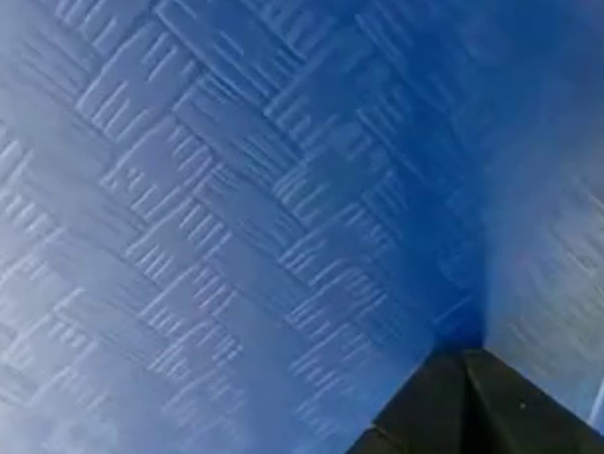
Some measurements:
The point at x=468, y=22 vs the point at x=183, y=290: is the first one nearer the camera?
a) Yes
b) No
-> a
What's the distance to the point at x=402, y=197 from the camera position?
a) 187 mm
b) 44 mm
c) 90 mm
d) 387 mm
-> c
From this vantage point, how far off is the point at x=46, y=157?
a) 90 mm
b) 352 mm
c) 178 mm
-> a
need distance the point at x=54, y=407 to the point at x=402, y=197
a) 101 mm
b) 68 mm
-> b
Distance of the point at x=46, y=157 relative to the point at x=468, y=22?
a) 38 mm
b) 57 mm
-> b
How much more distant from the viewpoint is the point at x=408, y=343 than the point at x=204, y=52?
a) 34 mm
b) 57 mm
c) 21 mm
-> c
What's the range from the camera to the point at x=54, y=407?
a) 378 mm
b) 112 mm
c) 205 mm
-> b
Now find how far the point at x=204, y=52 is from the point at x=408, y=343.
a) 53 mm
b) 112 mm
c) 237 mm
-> a
